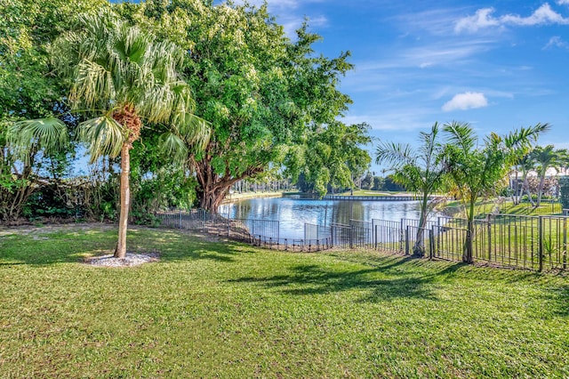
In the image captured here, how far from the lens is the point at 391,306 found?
15.5 ft

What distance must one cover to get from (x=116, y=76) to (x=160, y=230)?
723 cm

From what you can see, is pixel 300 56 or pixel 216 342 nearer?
pixel 216 342

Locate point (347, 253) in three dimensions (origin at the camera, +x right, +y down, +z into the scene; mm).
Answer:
(1980, 2008, 9602)

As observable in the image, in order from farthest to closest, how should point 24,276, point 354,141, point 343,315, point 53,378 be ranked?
point 354,141 → point 24,276 → point 343,315 → point 53,378

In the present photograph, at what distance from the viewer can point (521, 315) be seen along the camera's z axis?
14.2ft

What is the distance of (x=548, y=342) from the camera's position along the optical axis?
3.57 m

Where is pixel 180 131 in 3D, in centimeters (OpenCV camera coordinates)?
(-277, -156, 814)

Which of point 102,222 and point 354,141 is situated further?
point 354,141

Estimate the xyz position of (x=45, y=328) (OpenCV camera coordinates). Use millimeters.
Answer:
(-3081, 1796, 3922)

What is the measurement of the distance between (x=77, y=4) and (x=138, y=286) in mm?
10459

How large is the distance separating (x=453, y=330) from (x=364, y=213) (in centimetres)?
3066

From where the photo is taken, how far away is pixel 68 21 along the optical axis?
10.5 m

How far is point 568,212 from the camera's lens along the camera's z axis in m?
13.6

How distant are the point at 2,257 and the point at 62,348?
5588 mm

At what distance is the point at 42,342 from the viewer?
3.60 meters

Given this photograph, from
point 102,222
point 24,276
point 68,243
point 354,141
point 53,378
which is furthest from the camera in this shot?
point 354,141

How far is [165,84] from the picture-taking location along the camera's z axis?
6.76 m

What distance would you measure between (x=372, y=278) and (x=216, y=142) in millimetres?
9606

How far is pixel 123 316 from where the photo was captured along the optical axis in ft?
14.3

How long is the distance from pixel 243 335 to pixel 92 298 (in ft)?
9.61

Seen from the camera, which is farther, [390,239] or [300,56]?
[300,56]

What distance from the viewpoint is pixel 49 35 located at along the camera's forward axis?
11.2m
